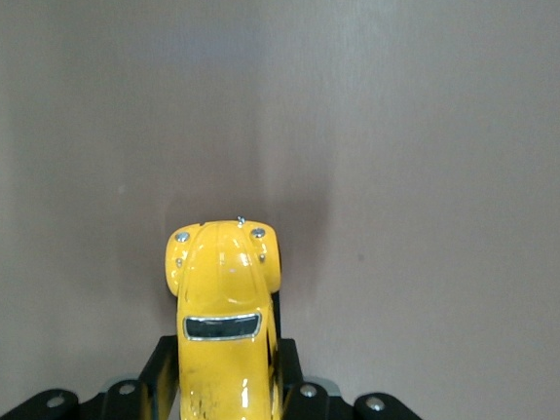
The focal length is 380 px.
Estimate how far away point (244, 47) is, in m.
0.162
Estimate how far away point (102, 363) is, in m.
0.179
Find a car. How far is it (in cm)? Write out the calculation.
Location: (225, 328)
Endpoints: (178, 341), (276, 331)
Size in the image = √((276 − 178)² + (341 − 331)²) = 99 px
Actual size ≈ 3.9 cm
Depth = focal length × actual size ÷ size in the image = 380 × 3.9 ÷ 99 = 15.0 cm
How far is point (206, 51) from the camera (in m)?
0.162
